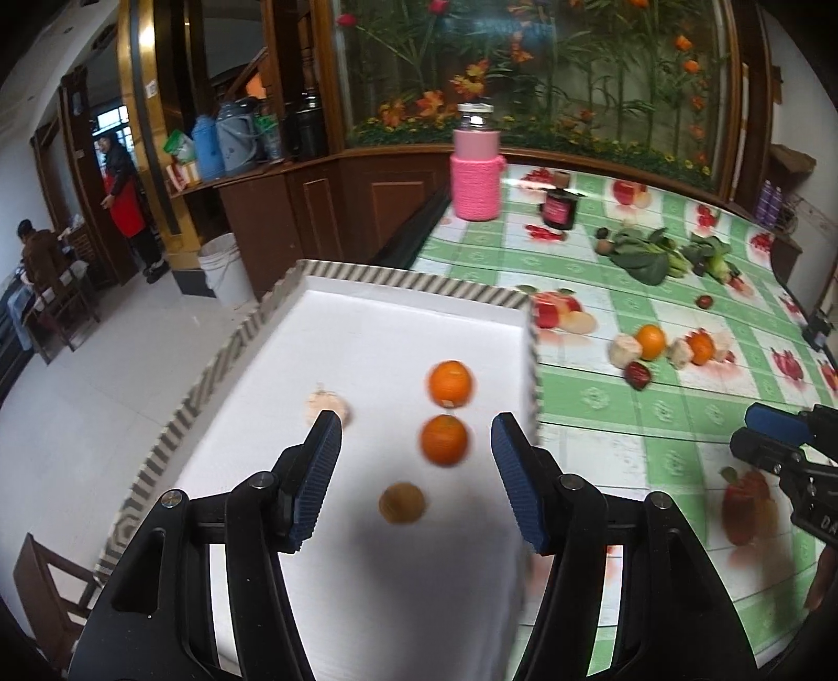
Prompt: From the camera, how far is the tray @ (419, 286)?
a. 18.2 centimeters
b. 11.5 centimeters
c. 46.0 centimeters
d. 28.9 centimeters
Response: d

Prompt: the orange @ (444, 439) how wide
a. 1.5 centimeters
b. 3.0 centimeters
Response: b

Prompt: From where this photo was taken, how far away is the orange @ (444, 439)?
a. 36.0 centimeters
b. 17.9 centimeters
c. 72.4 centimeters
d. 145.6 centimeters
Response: b

